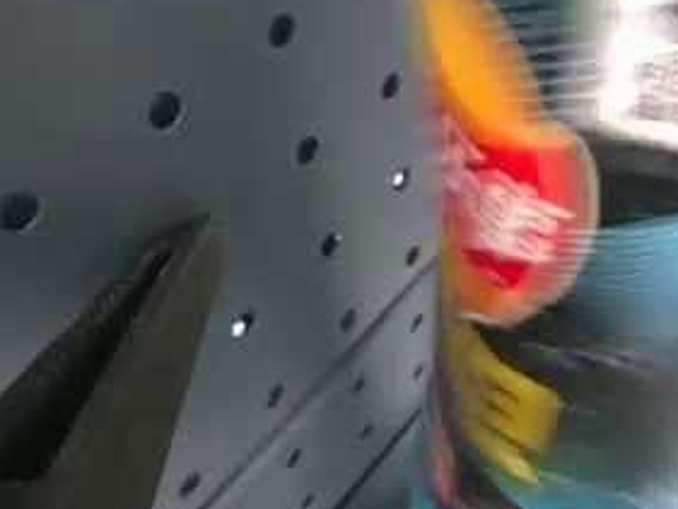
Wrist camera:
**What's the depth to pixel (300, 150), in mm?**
143 millimetres.

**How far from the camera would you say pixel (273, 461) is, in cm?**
17.3 centimetres.

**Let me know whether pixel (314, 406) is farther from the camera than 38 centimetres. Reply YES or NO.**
NO.

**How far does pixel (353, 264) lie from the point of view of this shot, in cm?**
16.7 centimetres.

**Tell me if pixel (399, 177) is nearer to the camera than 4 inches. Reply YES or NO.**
NO.

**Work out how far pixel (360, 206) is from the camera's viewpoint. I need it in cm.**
16.1 centimetres.

